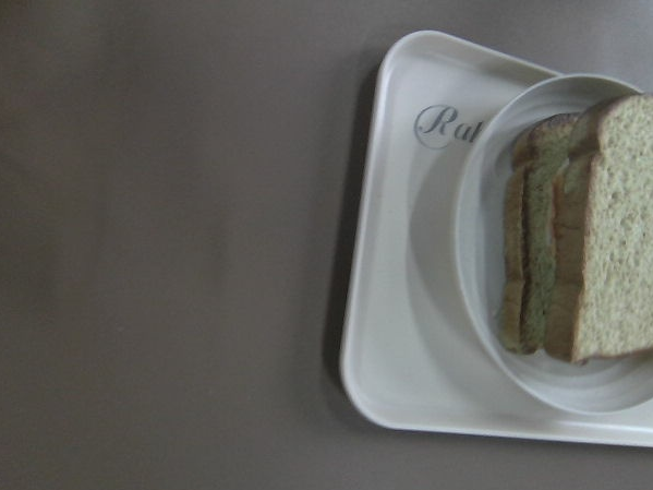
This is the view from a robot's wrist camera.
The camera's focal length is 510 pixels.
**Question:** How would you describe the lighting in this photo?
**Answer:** The lighting is rather dim.

**Question:** How far does the stacked slices at (597,234) sit from point (514,271)?
**Answer:** The distance is about 0.049 m.

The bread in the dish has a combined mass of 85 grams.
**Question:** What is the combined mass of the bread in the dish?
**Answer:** The combined mass of the bread is 85 grams.

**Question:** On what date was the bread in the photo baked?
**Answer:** The photo does not show when the bread was baked, so I cannot tell.

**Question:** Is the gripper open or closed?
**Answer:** No part of the gripper is visible in the photo, so its state cannot be determined.

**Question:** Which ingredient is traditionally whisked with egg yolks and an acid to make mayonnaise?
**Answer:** Oil

**Question:** Any idea how far point (327,389) is from point (104,311)?
**Answer:** They're about 0.117 m apart.

